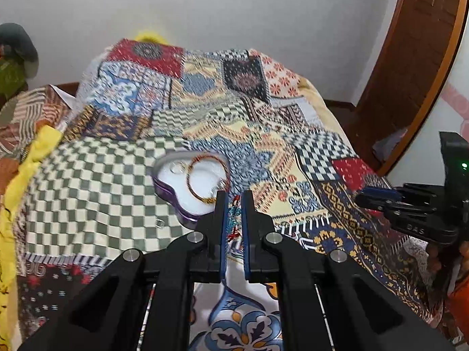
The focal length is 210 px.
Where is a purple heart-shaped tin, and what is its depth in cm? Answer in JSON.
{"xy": [185, 194], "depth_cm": 22.9}
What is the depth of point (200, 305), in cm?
14.2
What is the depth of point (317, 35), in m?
1.454
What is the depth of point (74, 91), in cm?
65.9
